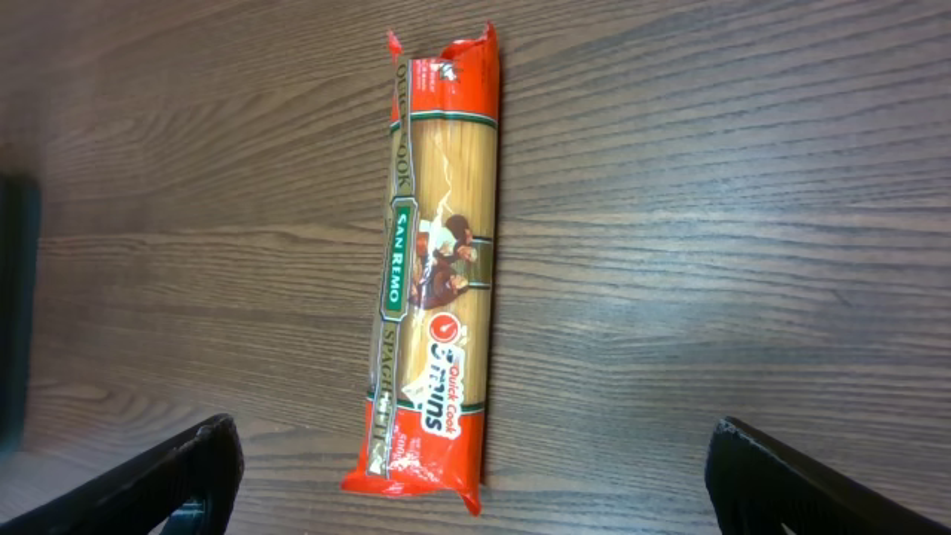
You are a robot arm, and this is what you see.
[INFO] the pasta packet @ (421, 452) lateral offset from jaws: Left 3 cm
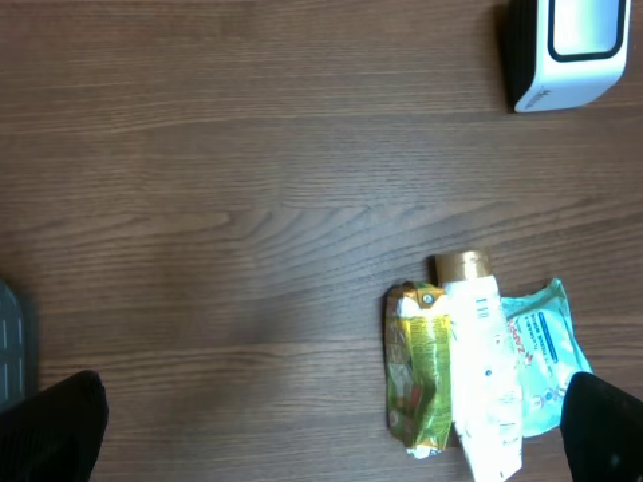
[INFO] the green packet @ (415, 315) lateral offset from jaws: Right 7 cm
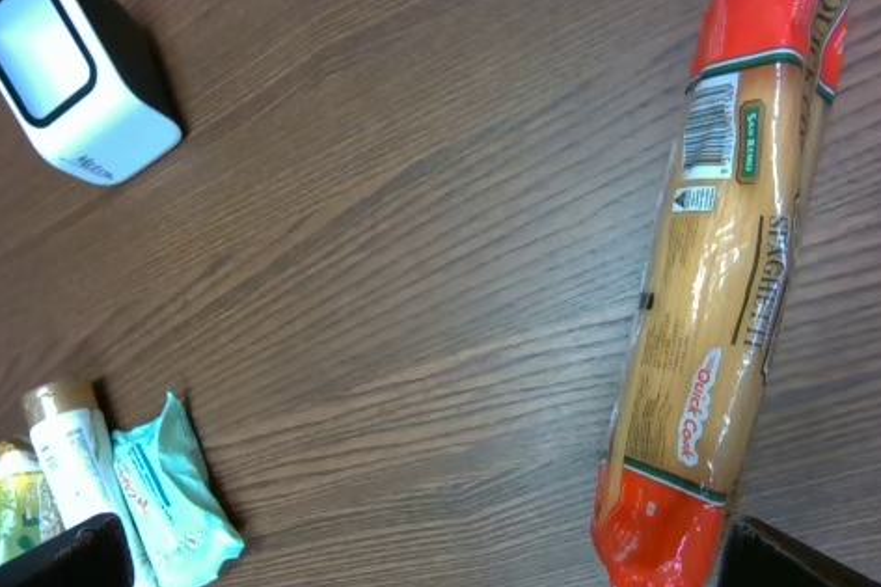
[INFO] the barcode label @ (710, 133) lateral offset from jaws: Right 12 cm
